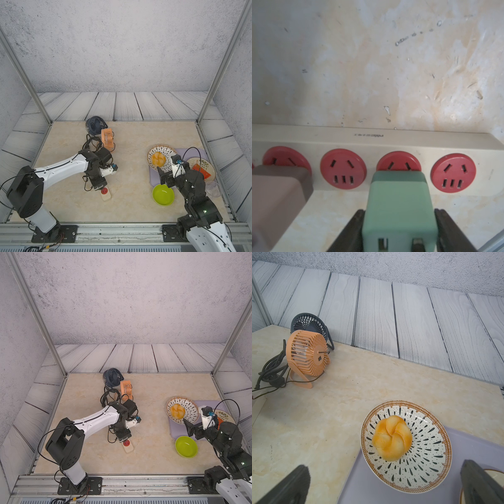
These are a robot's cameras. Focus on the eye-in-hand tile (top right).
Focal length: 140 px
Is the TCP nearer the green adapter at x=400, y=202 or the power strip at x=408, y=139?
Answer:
green adapter
